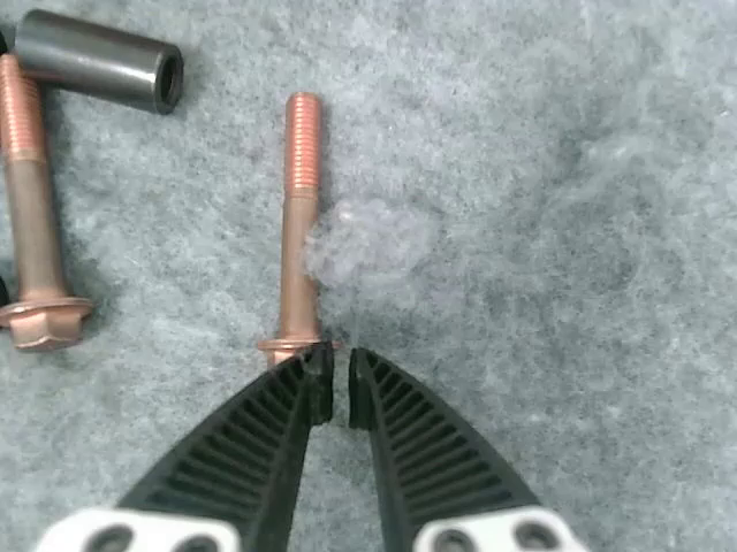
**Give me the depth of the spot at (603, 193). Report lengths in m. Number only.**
0.147

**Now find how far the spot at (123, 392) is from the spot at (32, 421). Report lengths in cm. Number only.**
2.3

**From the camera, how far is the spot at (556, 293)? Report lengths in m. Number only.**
0.143

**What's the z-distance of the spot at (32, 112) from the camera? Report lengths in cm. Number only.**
13.3

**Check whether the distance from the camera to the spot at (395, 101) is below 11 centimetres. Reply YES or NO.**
NO.

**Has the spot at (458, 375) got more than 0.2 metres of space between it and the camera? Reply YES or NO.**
NO.

